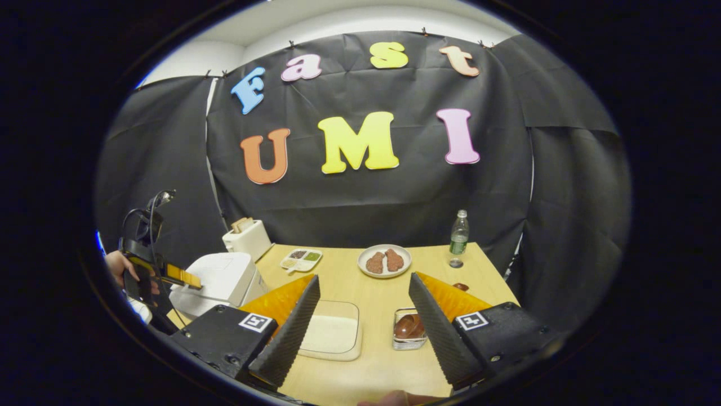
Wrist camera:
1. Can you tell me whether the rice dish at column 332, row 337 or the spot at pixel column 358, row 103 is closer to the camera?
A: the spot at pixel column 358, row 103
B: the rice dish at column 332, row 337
B
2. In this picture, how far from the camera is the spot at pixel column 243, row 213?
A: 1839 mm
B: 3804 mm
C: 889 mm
C
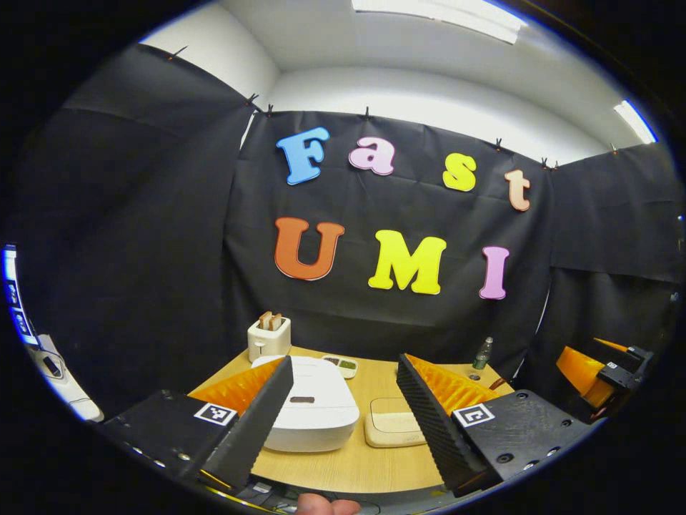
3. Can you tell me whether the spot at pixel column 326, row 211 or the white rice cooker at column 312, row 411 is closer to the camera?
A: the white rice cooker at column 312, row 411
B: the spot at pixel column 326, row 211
A
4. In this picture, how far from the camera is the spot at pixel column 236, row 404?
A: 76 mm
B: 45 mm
A
